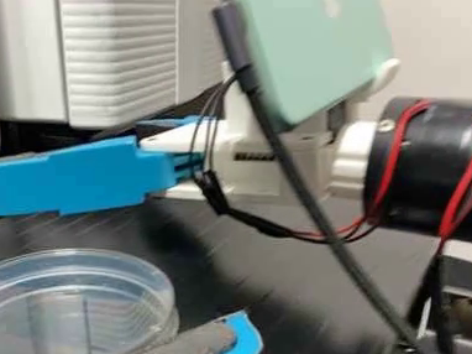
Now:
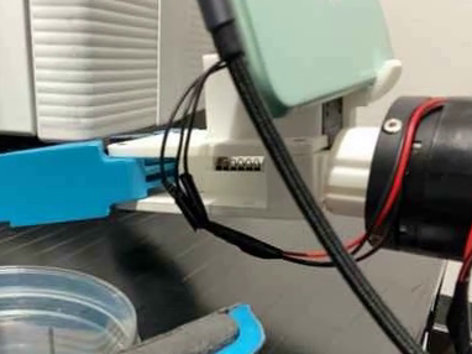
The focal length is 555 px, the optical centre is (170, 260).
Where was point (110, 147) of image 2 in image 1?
[142, 143]
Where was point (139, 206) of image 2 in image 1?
[169, 193]
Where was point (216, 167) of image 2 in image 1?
[235, 158]
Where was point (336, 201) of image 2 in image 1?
[339, 188]
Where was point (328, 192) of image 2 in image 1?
[331, 180]
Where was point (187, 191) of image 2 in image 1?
[211, 184]
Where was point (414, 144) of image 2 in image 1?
[403, 142]
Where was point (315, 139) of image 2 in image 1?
[321, 135]
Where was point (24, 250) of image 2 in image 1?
[66, 230]
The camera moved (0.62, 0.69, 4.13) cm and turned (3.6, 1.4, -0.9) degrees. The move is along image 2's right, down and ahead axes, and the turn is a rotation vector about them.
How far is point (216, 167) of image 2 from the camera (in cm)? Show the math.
In image 1: (235, 158)
Lens distortion: small
With the camera's turn undone = (235, 158) rotated by (-3.6, -1.4, 0.9) degrees = (222, 195)
Parallax in y = 195 - 167 = 28 px
Pixels from centre = 195 - 260 = -65 px
Depth = (focal length * move down - pixels from centre * move ahead) / parallax = (555 * 0.69 - (-65) * 4.13) / 28 = (382.95 - (-268.45)) / 28 = 651.4 / 28 = 23.3 cm
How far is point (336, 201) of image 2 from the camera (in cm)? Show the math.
In image 1: (339, 188)
Lens distortion: small
With the camera's turn undone = (339, 188) rotated by (-3.6, -1.4, 0.9) degrees = (324, 226)
Parallax in y = 226 - 201 = 25 px
Pixels from centre = 226 - 260 = -34 px
Depth = (focal length * move down - pixels from centre * move ahead) / parallax = (555 * 0.69 - (-34) * 4.13) / 25 = (382.95 - (-140.42)) / 25 = 523.37 / 25 = 20.9 cm
